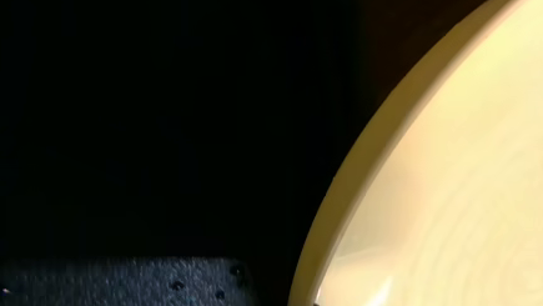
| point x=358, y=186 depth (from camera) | 9.0 centimetres. |
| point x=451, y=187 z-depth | 11.0 centimetres. |
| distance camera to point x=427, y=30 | 10.3 centimetres. |
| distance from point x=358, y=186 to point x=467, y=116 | 3.8 centimetres. |
